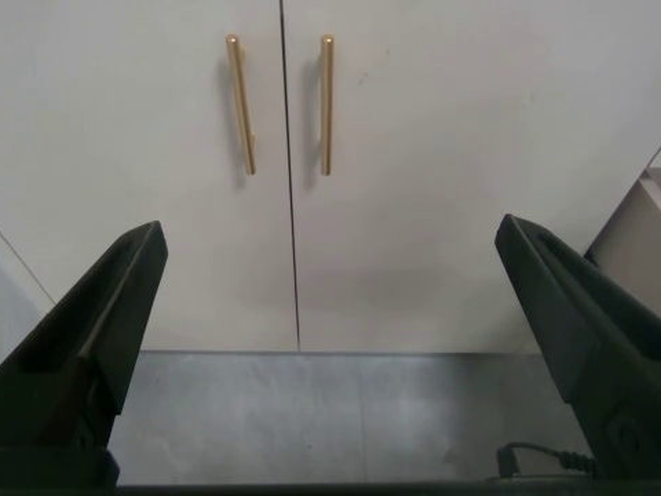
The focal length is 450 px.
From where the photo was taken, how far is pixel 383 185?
49.2 cm

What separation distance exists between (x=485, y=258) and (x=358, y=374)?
398mm

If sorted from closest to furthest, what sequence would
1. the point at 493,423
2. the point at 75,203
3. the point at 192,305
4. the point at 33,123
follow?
the point at 33,123 < the point at 75,203 < the point at 192,305 < the point at 493,423

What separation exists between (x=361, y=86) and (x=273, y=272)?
0.287 metres

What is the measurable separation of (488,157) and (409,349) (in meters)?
0.418

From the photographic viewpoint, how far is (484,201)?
519mm

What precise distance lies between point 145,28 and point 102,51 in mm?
45

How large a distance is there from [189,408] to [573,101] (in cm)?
76.2

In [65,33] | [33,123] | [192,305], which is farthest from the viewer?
[192,305]

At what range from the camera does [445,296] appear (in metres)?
0.667

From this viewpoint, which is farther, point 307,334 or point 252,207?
point 307,334

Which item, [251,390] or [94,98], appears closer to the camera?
[94,98]

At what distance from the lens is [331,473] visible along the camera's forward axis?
767mm

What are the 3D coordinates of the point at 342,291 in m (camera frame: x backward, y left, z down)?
(-0.645, -0.015, 0.062)

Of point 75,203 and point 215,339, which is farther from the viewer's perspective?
point 215,339

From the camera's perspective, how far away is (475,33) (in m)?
0.369

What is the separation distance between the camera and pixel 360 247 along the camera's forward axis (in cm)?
57.0

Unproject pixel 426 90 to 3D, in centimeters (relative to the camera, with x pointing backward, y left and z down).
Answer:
(-40.6, -8.4, -14.1)

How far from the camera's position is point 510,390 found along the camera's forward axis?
887 millimetres

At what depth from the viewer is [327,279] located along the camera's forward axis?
61.9cm

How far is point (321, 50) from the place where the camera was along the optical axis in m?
0.349

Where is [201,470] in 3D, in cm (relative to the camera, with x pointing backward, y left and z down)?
(-75.4, 22.5, 38.6)

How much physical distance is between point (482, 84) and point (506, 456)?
502 mm
